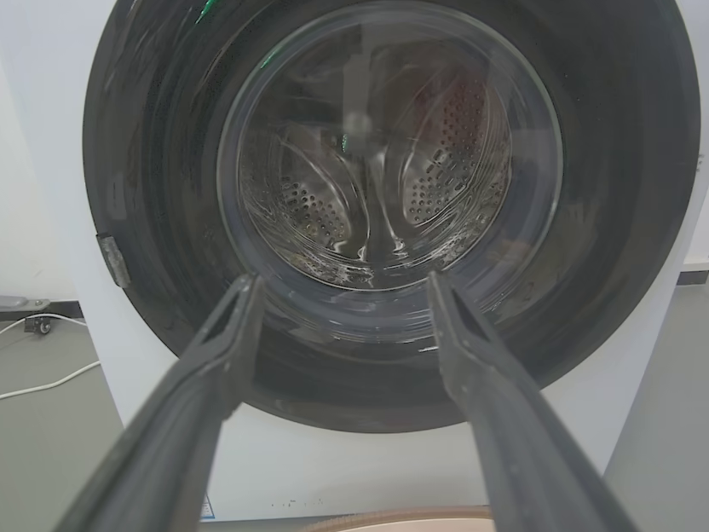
how far apart the spot at pixel [232, 67] and the spot at pixel [521, 218]
Answer in centimeters. Roughly is fine. Spell it out.

twenty-nine centimetres

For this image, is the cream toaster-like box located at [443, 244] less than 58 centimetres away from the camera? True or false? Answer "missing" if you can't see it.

missing

Please determine whether the spot at pixel [50, 336] is closer to the camera than the washing machine door located at [391, 176]. True or false? Answer "missing" if you can't see it.

false

Out of the spot at pixel [620, 382] and the spot at pixel [544, 223], which one is the farther away?

the spot at pixel [620, 382]

